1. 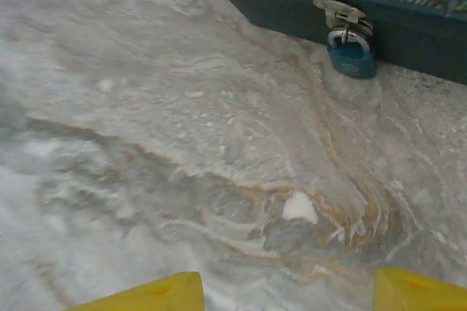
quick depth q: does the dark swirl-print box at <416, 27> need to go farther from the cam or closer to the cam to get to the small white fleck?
Farther.

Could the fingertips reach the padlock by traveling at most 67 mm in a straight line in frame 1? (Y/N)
N.

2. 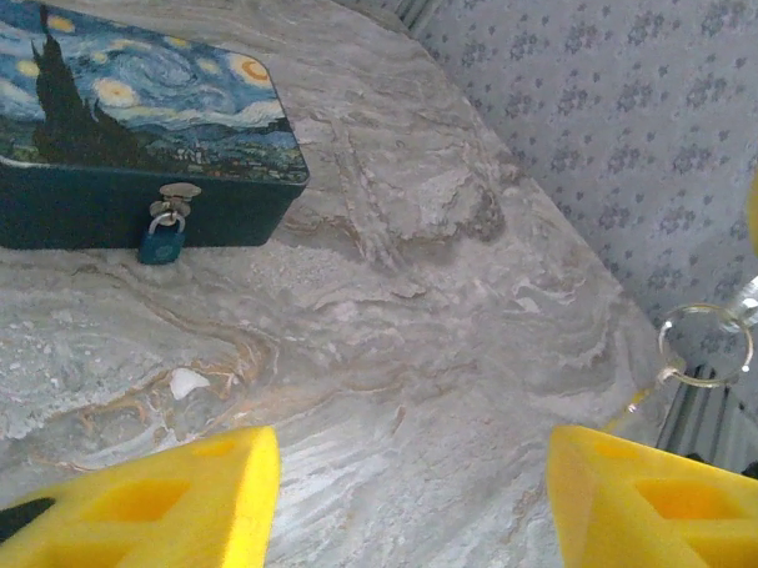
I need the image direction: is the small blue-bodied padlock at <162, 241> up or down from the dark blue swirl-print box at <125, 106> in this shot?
Down.

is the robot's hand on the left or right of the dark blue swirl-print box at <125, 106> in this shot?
Right.

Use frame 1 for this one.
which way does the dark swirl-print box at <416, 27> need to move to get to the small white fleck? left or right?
Left.

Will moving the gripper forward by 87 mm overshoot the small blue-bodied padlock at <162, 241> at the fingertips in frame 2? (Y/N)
N.

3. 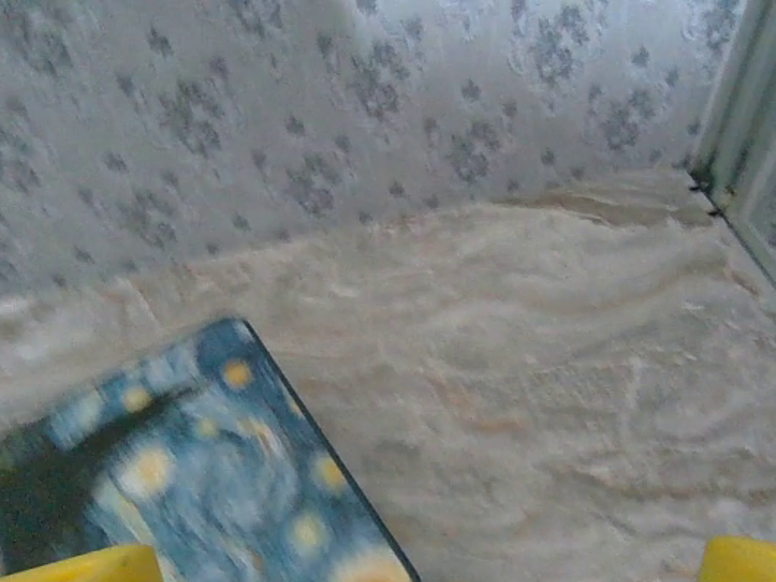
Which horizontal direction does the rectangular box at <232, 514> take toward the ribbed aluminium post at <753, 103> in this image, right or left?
Right.

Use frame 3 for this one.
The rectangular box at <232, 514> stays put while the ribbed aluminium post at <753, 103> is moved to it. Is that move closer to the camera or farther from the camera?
Closer.

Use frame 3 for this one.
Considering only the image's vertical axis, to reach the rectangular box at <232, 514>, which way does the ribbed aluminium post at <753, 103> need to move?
Down.

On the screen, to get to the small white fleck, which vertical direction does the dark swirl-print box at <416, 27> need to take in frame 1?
Down.

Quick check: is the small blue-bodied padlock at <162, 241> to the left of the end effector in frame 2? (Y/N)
Y.

